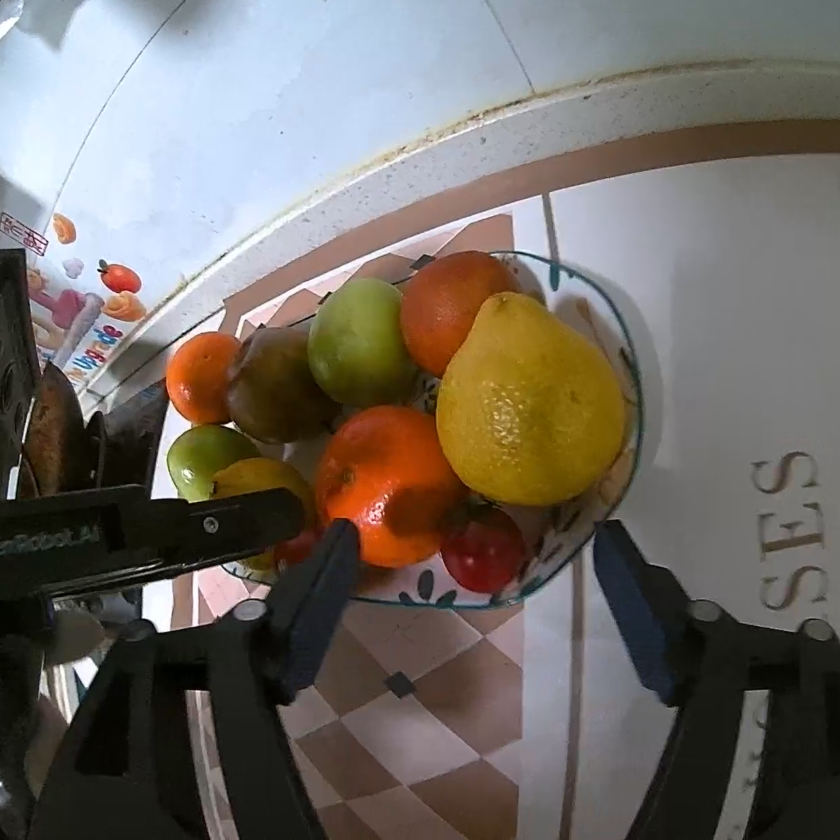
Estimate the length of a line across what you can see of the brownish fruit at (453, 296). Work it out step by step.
Real size ~ 5.0 cm
Edge pixels: (407, 348), (491, 255)
Apparent size = sqrt((491 - 407)**2 + (348 - 255)**2) = 125 px
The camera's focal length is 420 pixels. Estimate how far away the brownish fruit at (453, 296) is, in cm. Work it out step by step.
Depth = focal length * real size / apparent size = 420 * 5.0 / 125 = 16.8 cm
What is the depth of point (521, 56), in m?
0.177
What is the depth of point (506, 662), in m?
0.155
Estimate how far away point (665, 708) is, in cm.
12.1
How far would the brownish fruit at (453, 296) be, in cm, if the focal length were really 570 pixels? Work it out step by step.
Depth = focal length * real size / apparent size = 570 * 5.0 / 125 = 22.8 cm
